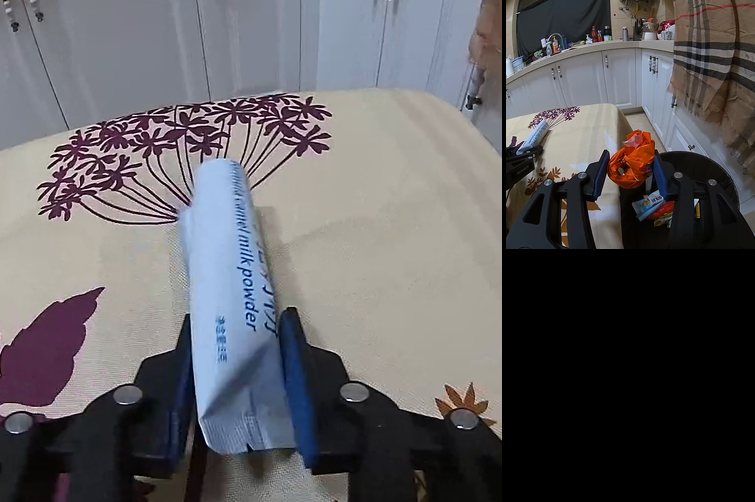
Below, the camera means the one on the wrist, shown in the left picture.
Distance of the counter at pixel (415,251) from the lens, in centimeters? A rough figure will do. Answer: 14 cm.
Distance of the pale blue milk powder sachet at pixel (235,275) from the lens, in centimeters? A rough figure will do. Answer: 11 cm.
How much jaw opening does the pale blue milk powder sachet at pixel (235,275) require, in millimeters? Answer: 26 mm.
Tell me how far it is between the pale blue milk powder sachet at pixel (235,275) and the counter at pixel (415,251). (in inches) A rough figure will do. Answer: 3 in.
